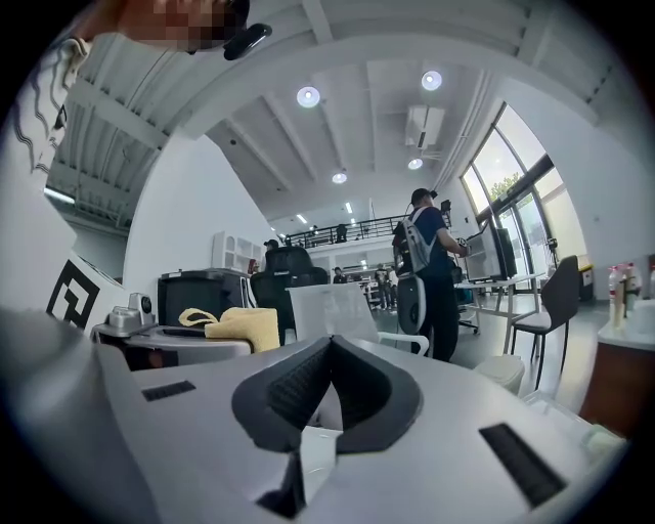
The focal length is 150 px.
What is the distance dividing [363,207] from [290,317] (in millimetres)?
6435

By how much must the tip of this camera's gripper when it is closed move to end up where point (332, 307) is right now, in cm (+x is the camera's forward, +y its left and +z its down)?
(72.7, -2.8, 19.8)

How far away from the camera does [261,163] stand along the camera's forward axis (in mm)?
4909

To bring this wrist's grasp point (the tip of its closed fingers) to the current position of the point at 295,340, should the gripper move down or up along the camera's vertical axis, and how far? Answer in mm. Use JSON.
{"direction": "down", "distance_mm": 421}

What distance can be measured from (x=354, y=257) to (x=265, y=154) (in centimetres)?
515.9

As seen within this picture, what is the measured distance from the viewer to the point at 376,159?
5.11 m

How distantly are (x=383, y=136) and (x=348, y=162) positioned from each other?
1.60 metres

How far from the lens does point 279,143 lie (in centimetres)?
449.3

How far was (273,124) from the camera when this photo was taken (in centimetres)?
381.3

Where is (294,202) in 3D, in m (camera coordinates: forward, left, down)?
(6.377, 1.472, -2.598)

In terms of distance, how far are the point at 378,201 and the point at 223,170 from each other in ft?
17.82

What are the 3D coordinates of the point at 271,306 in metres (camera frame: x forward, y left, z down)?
(0.930, 0.358, 0.282)

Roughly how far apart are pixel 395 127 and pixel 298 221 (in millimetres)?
5350

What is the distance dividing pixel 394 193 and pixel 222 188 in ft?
19.40

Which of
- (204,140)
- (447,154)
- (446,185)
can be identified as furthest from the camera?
(446,185)

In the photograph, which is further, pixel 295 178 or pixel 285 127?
pixel 295 178

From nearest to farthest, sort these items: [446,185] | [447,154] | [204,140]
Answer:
[204,140] < [447,154] < [446,185]

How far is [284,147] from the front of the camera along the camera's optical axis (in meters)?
4.67

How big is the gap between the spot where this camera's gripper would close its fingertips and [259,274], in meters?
0.93

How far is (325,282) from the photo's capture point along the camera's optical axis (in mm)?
934

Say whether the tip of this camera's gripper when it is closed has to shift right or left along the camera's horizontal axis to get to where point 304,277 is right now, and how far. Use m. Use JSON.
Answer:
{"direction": "left", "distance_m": 0.134}

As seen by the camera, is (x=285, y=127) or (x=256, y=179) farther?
(x=256, y=179)

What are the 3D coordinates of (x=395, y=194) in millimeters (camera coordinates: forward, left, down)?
(5736, -2738, -2737)

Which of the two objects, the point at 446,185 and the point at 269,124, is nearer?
the point at 269,124

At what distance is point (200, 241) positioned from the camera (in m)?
1.91

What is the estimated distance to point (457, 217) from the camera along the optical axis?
4.66 m

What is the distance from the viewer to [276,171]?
533.5cm
